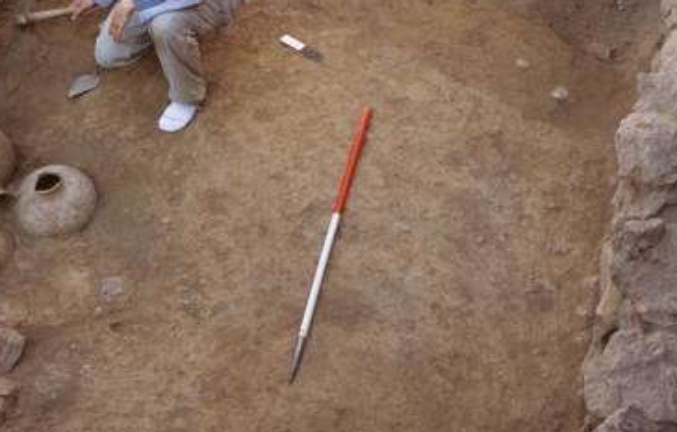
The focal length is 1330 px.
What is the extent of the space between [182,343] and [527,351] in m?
1.19

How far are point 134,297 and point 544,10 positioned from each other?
7.39 ft

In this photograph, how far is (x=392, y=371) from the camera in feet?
14.9

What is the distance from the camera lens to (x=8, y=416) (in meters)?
4.49

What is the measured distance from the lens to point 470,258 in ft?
16.0

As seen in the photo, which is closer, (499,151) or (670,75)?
(670,75)

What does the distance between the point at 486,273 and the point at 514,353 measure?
0.35 metres

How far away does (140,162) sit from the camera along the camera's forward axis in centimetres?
522

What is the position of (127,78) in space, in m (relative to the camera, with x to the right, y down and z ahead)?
(-0.88, -0.57, 5.50)

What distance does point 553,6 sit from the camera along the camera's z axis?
587 cm

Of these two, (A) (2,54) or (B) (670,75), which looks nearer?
(B) (670,75)

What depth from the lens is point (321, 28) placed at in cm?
572

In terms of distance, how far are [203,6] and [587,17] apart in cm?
169

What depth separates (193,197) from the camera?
5.11m

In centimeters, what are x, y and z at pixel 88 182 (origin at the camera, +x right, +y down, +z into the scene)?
(-96, -13, 503)

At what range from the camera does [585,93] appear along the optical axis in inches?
216

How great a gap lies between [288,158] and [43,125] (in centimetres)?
103

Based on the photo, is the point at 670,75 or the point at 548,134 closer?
the point at 670,75

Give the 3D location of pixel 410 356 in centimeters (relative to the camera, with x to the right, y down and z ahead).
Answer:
(24, 48, 459)

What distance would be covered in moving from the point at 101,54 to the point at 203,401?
1671 mm

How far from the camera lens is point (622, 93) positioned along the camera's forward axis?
17.9 ft
